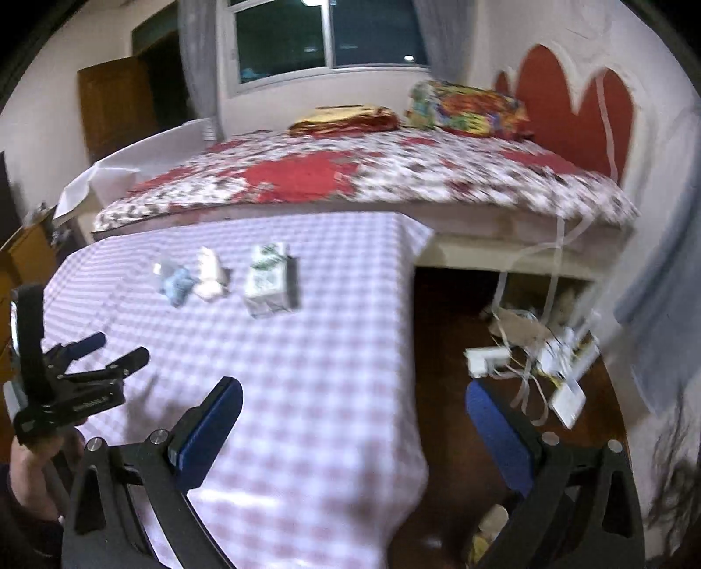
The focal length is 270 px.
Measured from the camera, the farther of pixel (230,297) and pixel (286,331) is pixel (230,297).
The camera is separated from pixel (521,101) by 85 centimetres.
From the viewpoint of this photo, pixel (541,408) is 60 centimetres away.
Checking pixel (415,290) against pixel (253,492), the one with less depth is pixel (253,492).
